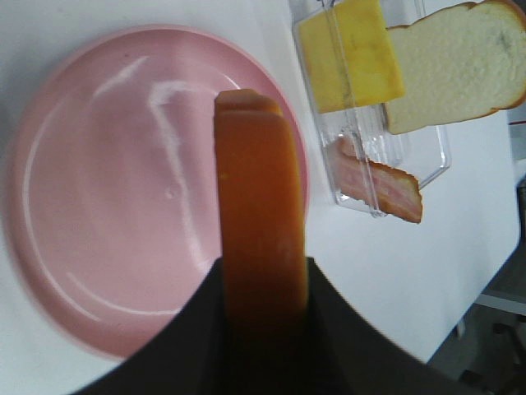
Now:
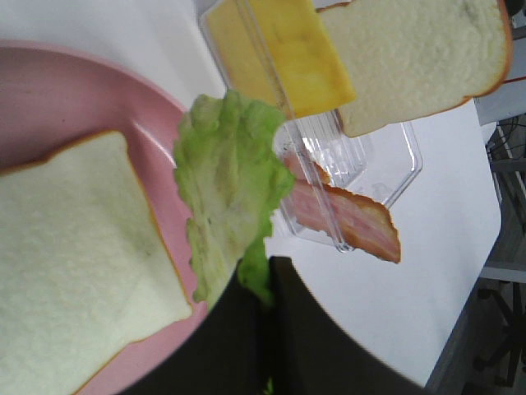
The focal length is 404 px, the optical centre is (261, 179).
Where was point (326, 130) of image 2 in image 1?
[374, 126]
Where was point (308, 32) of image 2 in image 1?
[377, 42]
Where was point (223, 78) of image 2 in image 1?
[302, 72]
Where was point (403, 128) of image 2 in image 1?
[438, 131]
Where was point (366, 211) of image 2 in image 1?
[400, 182]
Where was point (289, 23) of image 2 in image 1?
[364, 34]
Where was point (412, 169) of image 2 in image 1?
[442, 166]
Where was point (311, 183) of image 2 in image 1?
[359, 158]
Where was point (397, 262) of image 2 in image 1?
[418, 222]
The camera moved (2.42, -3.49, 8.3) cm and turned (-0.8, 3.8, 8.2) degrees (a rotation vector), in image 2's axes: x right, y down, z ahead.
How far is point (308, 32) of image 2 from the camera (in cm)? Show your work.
Match in image 1: (377, 42)
Lens distortion: small
Without the rotation = (377, 42) rotated by (0.8, -3.8, -8.2) degrees = (328, 25)
Shift in x = 328 - 308 = 20 px
Pixels from centre = 328 - 261 = 67 px
Depth = (focal length * move right - pixels from centre * move ahead) / shift = (404 * 2.42 - 67 * 8.3) / 20 = (977.68 - 556.1) / 20 = 421.58 / 20 = 21.1 cm
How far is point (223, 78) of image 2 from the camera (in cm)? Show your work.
Match in image 1: (302, 72)
Lens distortion: small
Without the rotation = (302, 72) rotated by (0.8, -3.8, -8.2) degrees = (259, 63)
Shift in x = 259 - 223 = 36 px
Pixels from centre = 259 - 261 = -2 px
Depth = (focal length * move right - pixels from centre * move ahead) / shift = (404 * 2.42 - (-2) * 8.3) / 36 = (977.68 - (-16.6)) / 36 = 994.28 / 36 = 27.6 cm
